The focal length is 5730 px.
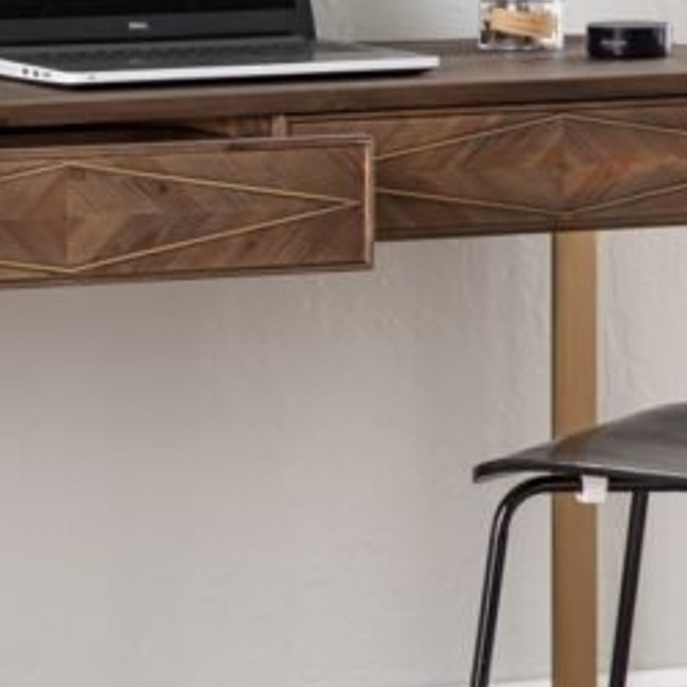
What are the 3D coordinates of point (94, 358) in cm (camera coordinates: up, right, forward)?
(-1, -24, 550)

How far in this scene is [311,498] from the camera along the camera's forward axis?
5692 mm

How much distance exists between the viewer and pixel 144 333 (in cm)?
554

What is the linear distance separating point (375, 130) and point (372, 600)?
103 centimetres

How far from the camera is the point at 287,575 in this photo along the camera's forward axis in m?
5.69

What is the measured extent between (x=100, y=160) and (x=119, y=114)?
5.7 inches

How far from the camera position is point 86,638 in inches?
219

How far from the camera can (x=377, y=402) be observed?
572 centimetres

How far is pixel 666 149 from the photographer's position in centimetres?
500

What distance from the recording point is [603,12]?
577cm

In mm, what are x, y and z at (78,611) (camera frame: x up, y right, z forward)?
(-260, -257, 5545)

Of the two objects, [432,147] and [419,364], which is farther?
[419,364]

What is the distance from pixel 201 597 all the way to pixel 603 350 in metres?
0.53

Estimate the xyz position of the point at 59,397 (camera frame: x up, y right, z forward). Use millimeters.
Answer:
(-51, -272, 5484)

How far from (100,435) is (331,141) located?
3.05 feet

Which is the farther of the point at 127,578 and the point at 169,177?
the point at 127,578

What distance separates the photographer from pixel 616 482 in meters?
4.63

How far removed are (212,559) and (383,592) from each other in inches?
8.4

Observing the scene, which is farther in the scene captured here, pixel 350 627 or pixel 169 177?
pixel 350 627

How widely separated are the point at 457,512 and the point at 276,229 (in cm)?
120

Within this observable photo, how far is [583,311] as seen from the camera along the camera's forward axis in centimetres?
571
